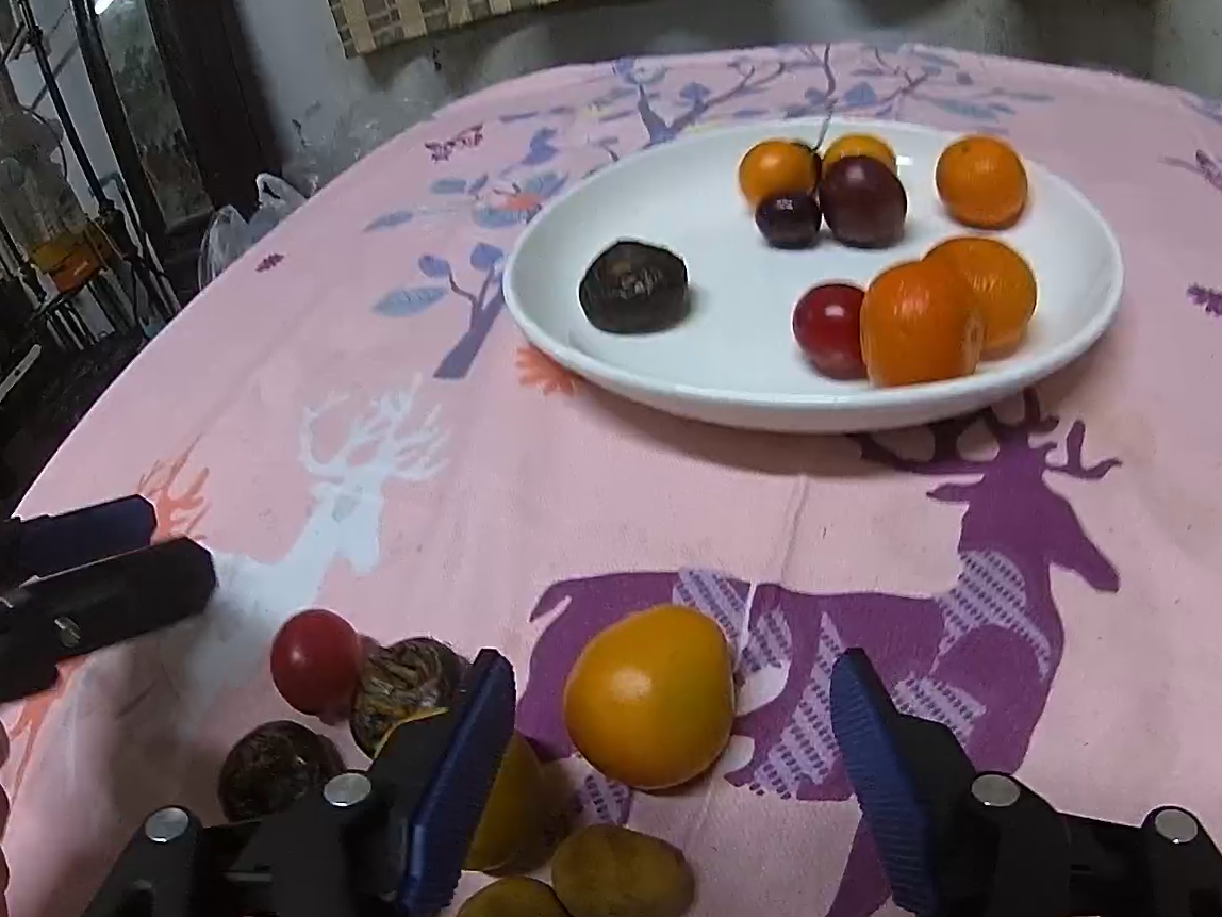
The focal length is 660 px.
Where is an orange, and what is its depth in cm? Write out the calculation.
Location: (650, 694)
Edge pixels: (562, 698), (736, 698)
Span in the image = 736 − 562 = 174 px
Physical span ≈ 3.7 cm
Depth = focal length × physical span ÷ span in the image = 660 × 3.7 ÷ 174 = 14.0 cm
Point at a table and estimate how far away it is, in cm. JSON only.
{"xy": [1203, 622], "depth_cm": 13.3}
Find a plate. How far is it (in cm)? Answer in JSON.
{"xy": [702, 365], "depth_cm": 23.3}
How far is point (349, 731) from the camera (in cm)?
16.6
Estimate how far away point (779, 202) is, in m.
0.268
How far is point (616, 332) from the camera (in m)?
0.250
